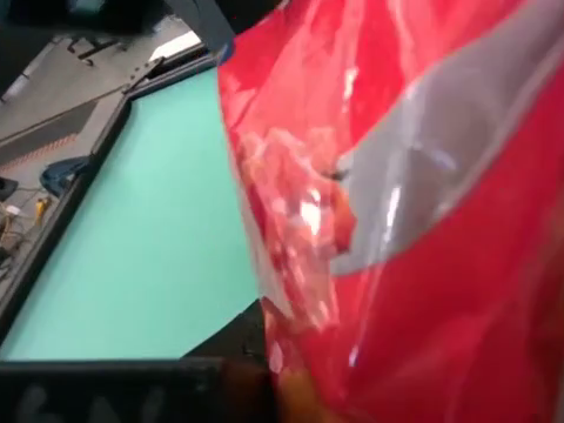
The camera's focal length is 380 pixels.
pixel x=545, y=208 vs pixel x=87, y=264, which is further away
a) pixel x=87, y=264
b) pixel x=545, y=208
a
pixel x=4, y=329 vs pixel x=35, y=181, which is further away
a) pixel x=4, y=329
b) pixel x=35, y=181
b
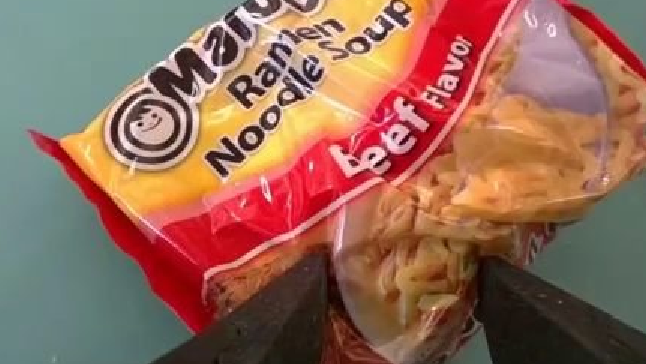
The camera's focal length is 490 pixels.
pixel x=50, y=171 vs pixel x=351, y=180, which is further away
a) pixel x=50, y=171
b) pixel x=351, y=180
a
